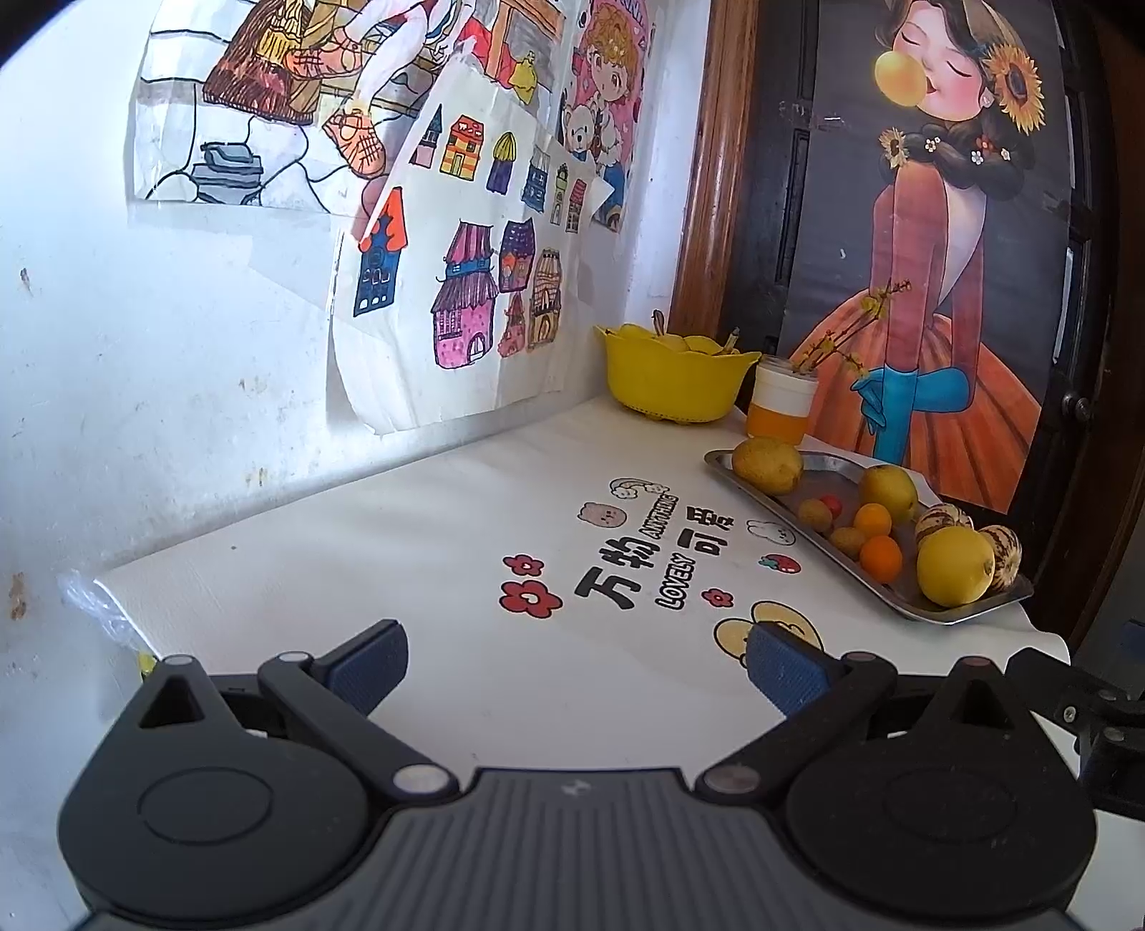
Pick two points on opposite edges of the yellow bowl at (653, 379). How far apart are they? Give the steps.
True span ~ 16.6 cm
Opposite edges: (607, 370), (738, 390)
Span in pixels = sqrt((738 - 607)**2 + (390 - 370)**2) = 133 px
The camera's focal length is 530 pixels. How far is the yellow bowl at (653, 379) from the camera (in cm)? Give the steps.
Distance from the camera = focal length * true span / span in pixels = 530 * 16.6 / 133 = 66.2 cm
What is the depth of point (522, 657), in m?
0.22
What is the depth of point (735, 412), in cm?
76.5
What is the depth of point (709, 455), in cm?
50.9
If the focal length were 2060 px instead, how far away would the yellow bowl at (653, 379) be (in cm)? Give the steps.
Distance from the camera = focal length * true span / span in pixels = 2060 * 16.6 / 133 = 257.1 cm
